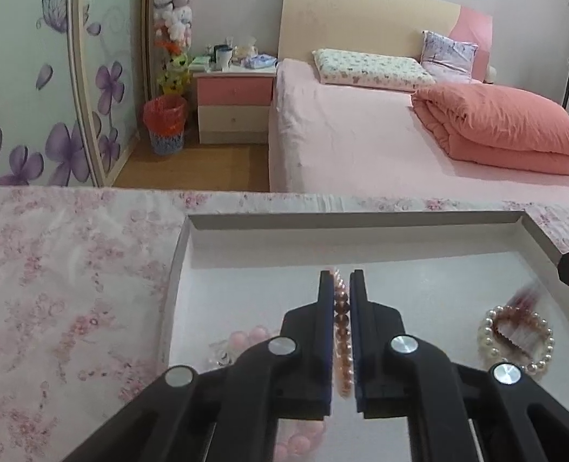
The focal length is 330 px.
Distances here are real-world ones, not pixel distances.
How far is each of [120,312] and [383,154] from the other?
3.300 feet

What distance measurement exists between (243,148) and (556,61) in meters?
2.689

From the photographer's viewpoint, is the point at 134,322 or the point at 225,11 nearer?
the point at 134,322

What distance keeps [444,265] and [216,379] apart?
24.6cm

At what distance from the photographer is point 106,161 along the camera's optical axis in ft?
5.004

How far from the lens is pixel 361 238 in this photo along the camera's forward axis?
272 mm

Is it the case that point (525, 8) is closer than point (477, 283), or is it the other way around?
point (477, 283)

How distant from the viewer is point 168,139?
5.784 ft

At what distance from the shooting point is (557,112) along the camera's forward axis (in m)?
0.964

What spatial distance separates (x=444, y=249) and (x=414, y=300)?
69 mm

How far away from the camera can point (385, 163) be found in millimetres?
1020

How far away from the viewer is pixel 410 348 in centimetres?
7.6

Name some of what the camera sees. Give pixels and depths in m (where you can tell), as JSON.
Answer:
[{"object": "pink pearl bracelet", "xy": [340, 323]}, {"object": "nightstand", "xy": [235, 98], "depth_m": 1.753}, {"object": "pale pink bead bracelet", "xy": [248, 342]}, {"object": "shallow white tray", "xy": [342, 223], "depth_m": 0.267}, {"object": "folded salmon quilt", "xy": [499, 122], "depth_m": 0.940}]

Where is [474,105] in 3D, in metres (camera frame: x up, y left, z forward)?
(0.444, -0.664, 0.976)

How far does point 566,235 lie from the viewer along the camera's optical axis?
0.301 metres

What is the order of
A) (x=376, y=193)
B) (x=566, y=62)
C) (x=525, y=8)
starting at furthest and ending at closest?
(x=566, y=62) → (x=525, y=8) → (x=376, y=193)

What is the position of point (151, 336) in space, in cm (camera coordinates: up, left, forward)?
(-7.3, 9.3, 20.9)

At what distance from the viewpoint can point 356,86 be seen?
1.576m
